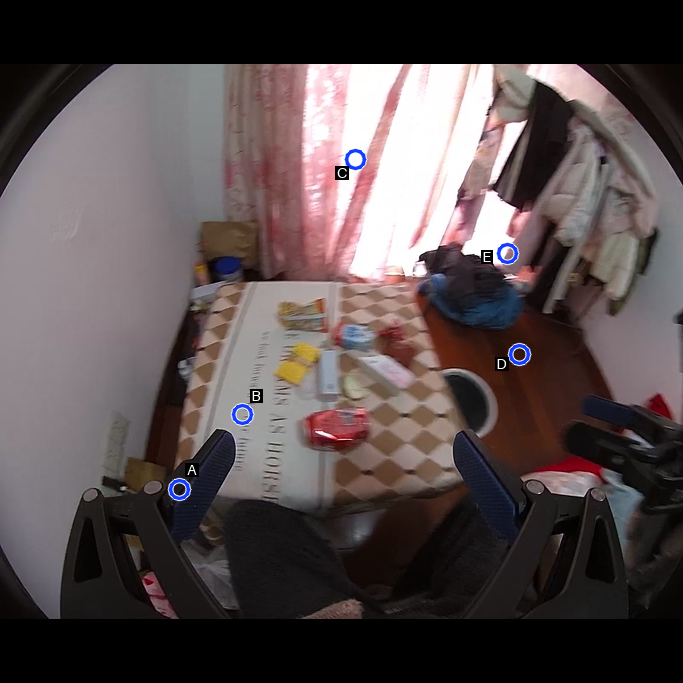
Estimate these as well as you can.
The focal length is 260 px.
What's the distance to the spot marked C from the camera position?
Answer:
~91.5 centimeters
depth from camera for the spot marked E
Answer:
~107.1 centimeters
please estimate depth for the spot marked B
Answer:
~47.6 centimeters
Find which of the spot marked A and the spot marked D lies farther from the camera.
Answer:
The spot marked D
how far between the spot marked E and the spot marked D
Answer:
~61.9 centimeters
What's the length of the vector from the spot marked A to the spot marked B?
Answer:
~44.2 centimeters
